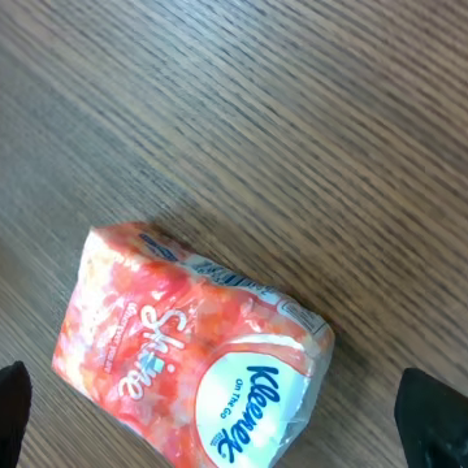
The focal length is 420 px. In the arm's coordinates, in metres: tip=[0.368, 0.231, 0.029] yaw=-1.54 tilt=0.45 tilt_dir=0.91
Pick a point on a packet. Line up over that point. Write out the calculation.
Packet: at (195, 351)
Spot straight below the gripper: (234, 357)
Gap right in the image ~ -0.011 m
Gap up in the image ~ 0.000 m
Image right, in the arm's axes = (cos(yaw), sin(yaw)) = (cos(-1.54), sin(-1.54)) = (0.031, -1.000)
Image up, in the arm's axes = (-sin(yaw), cos(yaw)) = (1.000, 0.031)
Move = gap right * image right + gap up * image up = -0.011 * (0.031, -1.000) + 0.000 * (1.000, 0.031) = (0.000, 0.011) m
New position = tip + move = (0.368, 0.231) + (0.000, 0.011) = (0.368, 0.242) m
Length of the move = sqrt(0.000**2 + 0.011**2) = 0.011 m
Already lined up (within 0.02 m)? 0.011 < 0.02, so yes
